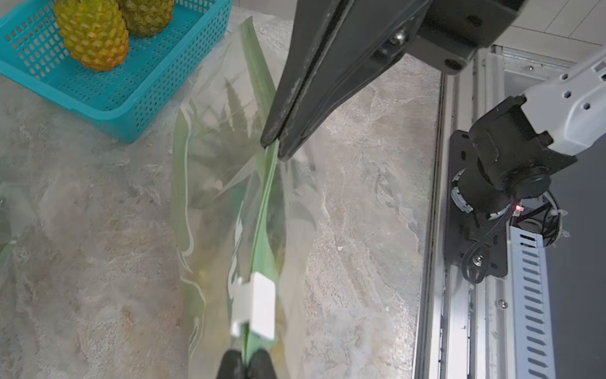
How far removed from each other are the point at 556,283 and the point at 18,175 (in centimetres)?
70.6

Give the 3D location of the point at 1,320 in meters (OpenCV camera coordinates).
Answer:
(-0.338, 0.137, 0.374)

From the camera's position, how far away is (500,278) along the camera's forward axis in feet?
1.609

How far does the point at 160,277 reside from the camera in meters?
0.424

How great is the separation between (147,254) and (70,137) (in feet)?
0.704

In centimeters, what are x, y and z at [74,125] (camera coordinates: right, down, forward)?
(-34.3, -8.9, 49.4)

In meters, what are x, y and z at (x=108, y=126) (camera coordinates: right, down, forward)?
(-0.259, -0.078, 0.443)

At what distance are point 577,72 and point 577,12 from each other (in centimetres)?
36.3

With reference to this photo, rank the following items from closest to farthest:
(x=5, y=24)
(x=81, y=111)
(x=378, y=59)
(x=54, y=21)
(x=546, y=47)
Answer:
(x=378, y=59) < (x=81, y=111) < (x=5, y=24) < (x=54, y=21) < (x=546, y=47)

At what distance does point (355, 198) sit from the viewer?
1.689 ft

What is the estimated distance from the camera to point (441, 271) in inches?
19.03

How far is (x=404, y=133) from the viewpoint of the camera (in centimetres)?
57.9

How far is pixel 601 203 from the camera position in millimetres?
563

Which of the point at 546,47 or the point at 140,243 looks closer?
the point at 140,243

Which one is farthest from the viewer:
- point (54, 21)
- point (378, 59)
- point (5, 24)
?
point (54, 21)

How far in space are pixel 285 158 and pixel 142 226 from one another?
366mm

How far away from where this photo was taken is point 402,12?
0.129 metres

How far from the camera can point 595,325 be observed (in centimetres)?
48.4

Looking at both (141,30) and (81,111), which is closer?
(81,111)

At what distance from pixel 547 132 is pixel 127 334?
0.475 metres

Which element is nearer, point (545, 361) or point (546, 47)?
point (545, 361)

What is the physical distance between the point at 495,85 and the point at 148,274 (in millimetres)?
605

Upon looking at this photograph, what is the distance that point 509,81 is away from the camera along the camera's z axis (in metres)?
0.658
